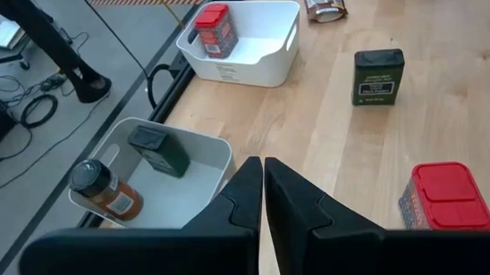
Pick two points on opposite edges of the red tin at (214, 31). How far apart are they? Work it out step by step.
Real size ≈ 6.7 cm
Opposite edges: (200, 36), (233, 26)
Size in the image = √((233 - 200)² + (36 - 26)²) = 34 px
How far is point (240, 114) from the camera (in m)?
0.480
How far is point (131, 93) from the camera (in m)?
1.923
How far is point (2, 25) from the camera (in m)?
2.638
